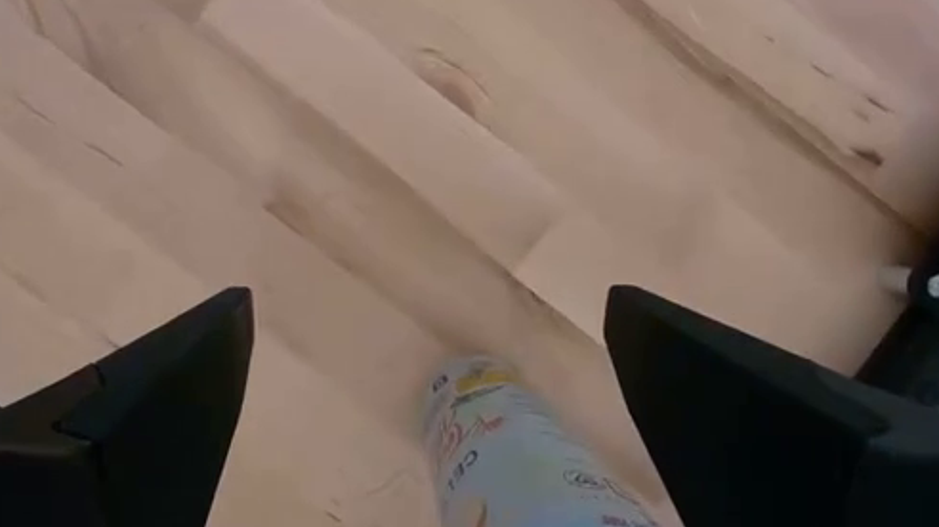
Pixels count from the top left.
Q1. How far does the TCP still need to travel forward to reach the level of the can at (x=525, y=485)? Measure in inches.
A1. 1.1 in

Q2. in gripper frame, up/down to the can at (x=525, y=485)? Measure in inches.
A2. Down by 2.8 in

Q3. quick check: the can at (x=525, y=485) left or right of the tool tip
A3. Right

